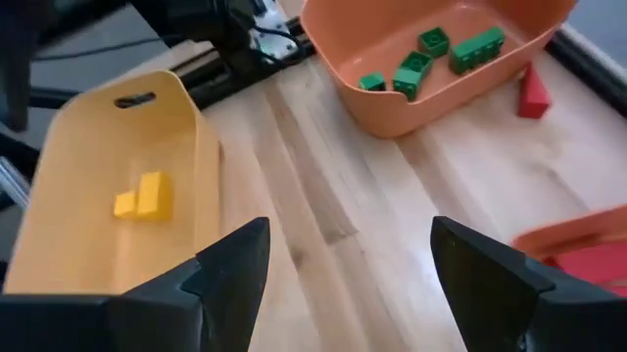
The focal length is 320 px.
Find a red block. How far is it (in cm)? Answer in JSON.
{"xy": [534, 103], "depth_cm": 35.0}
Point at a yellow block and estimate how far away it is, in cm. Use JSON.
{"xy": [155, 185], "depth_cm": 43.4}
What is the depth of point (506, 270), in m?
0.068
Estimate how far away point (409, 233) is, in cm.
35.4
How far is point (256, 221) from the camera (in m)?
0.100
